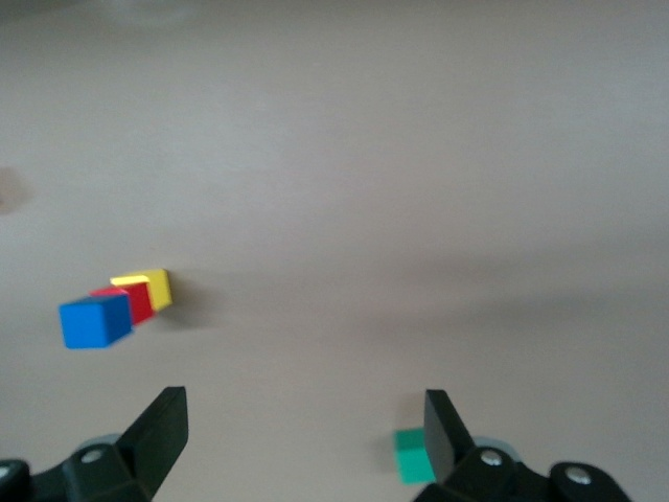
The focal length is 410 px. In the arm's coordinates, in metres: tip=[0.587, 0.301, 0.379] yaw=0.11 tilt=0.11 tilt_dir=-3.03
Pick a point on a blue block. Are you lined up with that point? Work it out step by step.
Blue block: at (94, 321)
Where the gripper would land: (358, 263)
Error right in the picture: about -0.272 m
Error up in the picture: about -0.041 m
Picture right, in the arm's axes = (cos(yaw), sin(yaw)) = (cos(0.11), sin(0.11)) = (0.994, 0.110)
Picture up, in the arm's axes = (-sin(yaw), cos(yaw)) = (-0.110, 0.994)
Move = error right * picture right + error up * picture up = -0.272 * (0.994, 0.110) + (-0.041) * (-0.110, 0.994) = (-0.266, -0.071) m
Goal = tip + move = (0.587, 0.301) + (-0.266, -0.071) = (0.321, 0.230) m
Length of the move = sqrt((-0.266)^2 + (-0.071)^2) = 0.275 m
Lined up (within 0.02 m)? 0.275 >= 0.02, so no
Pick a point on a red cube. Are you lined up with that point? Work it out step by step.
Red cube: at (138, 292)
Where the gripper would land: (358, 263)
Error right in the picture: about -0.272 m
Error up in the picture: about -0.026 m
Picture right, in the arm's axes = (cos(yaw), sin(yaw)) = (cos(0.11), sin(0.11)) = (0.994, 0.110)
Picture up, in the arm's axes = (-sin(yaw), cos(yaw)) = (-0.110, 0.994)
Move = error right * picture right + error up * picture up = -0.272 * (0.994, 0.110) + (-0.026) * (-0.110, 0.994) = (-0.268, -0.056) m
Goal = tip + move = (0.587, 0.301) + (-0.268, -0.056) = (0.319, 0.245) m
Length of the move = sqrt((-0.268)^2 + (-0.056)^2) = 0.274 m
Lined up (within 0.02 m)? 0.274 >= 0.02, so no
